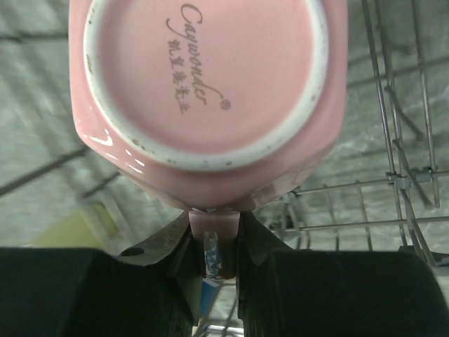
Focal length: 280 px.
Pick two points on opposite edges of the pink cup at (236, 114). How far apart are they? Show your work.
Actual size ≈ 7.0 cm
Endpoints: (74, 114), (343, 114)
Size in the image = 343 - 74 = 269 px
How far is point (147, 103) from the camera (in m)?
0.064
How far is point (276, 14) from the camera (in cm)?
6.5
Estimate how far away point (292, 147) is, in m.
0.067
